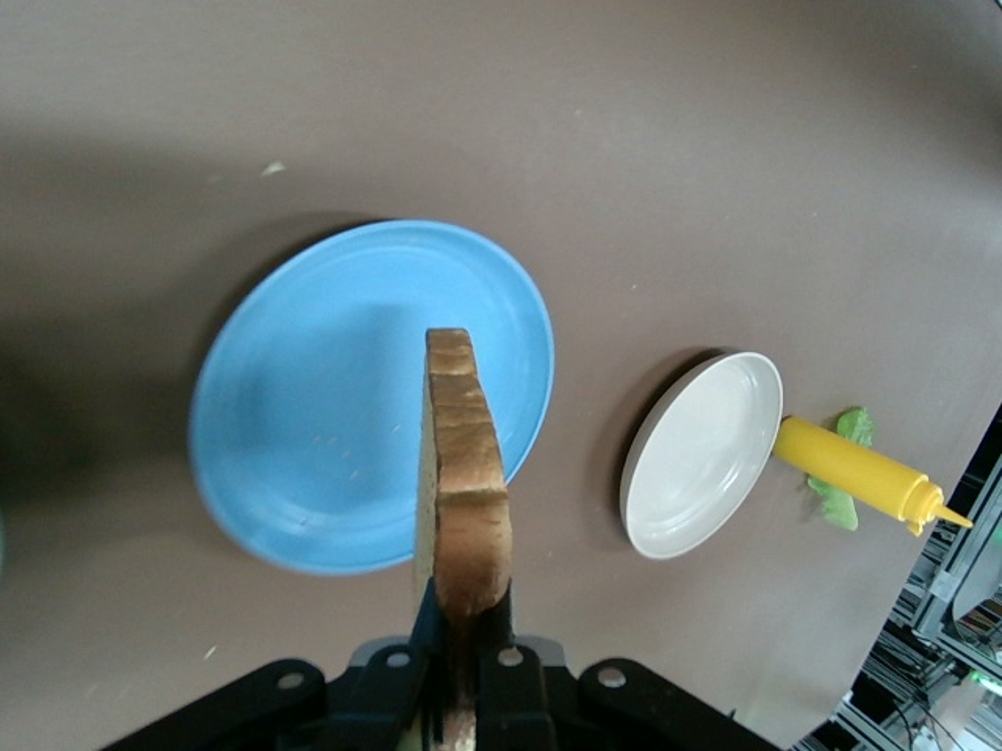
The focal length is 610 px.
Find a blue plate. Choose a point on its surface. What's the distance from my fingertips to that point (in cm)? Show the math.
Where the fingertips would meet: at (468, 611), depth: about 16.4 cm
Blue plate: at (304, 437), depth: about 30.9 cm
Ahead = object depth - fingertip depth = 30.9 - 16.4 = 14.5 cm
Right of the fingertips: about -9.2 cm
Down from the fingertips: about -3.4 cm
Distance = sqrt(ahead^2 + right^2 + down^2) = sqrt(14.5^2 + (-9.2)^2 + (-3.4)^2) = 17.5 cm
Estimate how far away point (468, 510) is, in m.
0.14
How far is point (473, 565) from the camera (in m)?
0.14
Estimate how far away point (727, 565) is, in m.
0.70
